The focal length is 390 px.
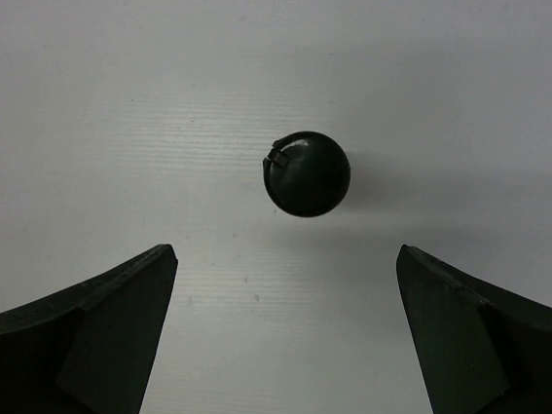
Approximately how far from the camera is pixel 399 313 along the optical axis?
0.283m

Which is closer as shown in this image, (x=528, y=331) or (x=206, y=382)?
(x=528, y=331)

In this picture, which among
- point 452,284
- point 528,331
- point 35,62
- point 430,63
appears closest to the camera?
point 528,331

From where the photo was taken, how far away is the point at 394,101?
0.270 m

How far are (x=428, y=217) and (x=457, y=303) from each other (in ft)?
0.635

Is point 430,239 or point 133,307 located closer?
point 133,307

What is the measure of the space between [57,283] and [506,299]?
0.318m

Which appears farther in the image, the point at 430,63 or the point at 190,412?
the point at 190,412

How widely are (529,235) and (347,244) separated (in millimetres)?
130

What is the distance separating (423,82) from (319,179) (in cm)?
14.5

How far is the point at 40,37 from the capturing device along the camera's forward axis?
0.949 feet

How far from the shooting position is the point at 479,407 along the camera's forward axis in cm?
8.4

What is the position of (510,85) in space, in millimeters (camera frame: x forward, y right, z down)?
(261, 164, -85)

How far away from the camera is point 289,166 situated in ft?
0.577

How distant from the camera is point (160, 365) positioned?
1.002ft

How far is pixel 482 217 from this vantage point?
271mm

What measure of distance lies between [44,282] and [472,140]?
34.4 centimetres

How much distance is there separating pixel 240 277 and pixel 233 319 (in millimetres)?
34

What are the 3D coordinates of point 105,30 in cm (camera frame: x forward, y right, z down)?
(28.4, -12.7, -13.2)

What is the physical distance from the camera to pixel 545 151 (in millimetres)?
263

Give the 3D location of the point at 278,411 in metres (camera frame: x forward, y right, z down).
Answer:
(0.300, 0.002, 0.159)

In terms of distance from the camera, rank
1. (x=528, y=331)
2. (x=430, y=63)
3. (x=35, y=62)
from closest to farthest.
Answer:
(x=528, y=331), (x=430, y=63), (x=35, y=62)

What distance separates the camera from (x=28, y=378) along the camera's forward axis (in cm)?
6.8
